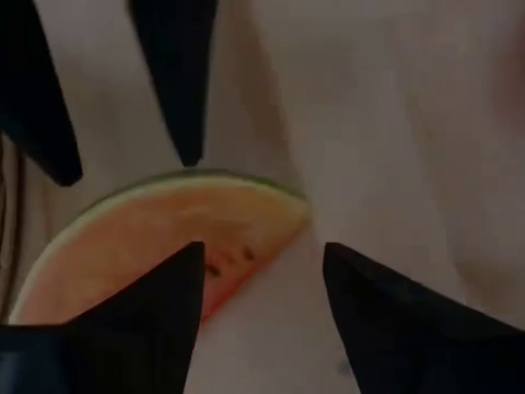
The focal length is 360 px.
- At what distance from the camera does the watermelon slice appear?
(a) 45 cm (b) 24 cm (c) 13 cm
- (c) 13 cm
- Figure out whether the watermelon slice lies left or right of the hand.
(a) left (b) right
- (a) left
